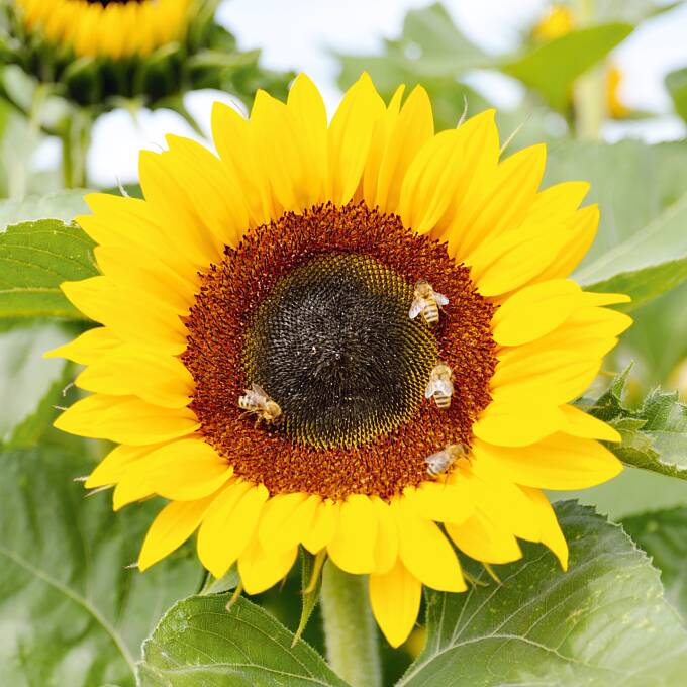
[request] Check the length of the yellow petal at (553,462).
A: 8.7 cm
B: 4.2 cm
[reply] B
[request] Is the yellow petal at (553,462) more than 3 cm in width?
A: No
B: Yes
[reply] A
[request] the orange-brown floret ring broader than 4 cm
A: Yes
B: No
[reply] A
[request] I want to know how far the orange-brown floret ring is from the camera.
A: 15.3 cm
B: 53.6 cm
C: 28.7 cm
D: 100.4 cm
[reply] B
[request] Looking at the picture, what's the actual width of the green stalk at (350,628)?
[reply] 1.6 cm
